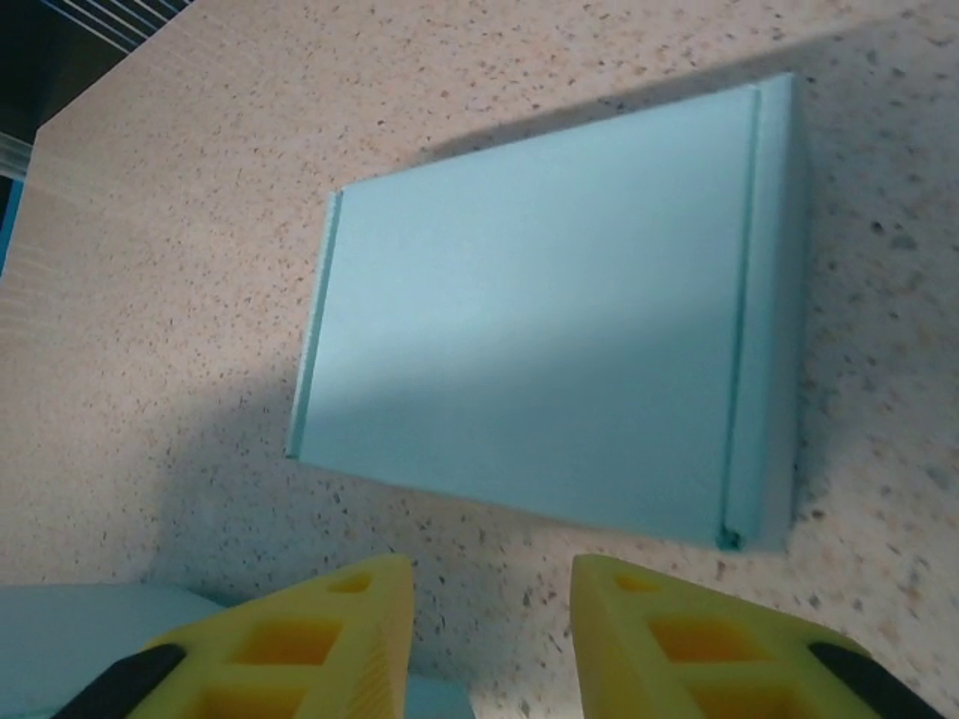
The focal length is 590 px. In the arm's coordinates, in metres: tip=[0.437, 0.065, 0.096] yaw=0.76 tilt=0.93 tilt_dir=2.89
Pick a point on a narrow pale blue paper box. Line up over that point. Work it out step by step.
Narrow pale blue paper box: at (555, 330)
Where the gripper would land: (670, 563)
Gap right in the image ≈ -0.009 m
Gap up in the image ≈ 0.057 m
Image right, in the arm's axes = (cos(yaw), sin(yaw)) = (cos(0.76), sin(0.76)) = (0.725, 0.689)
Image up, in the arm's axes = (-sin(yaw), cos(yaw)) = (-0.689, 0.725)
Move = gap right × image right + gap up × image up = -0.009 × (0.725, 0.689) + 0.057 × (-0.689, 0.725) = (-0.046, 0.035) m
New position = tip + move = (0.437, 0.065) + (-0.046, 0.035) = (0.391, 0.100) m
Length of the move = √((-0.046)² + 0.035²) = 0.058 m
Lined up before moving (within 0.02 m)? 0.058 ≥ 0.02, so no
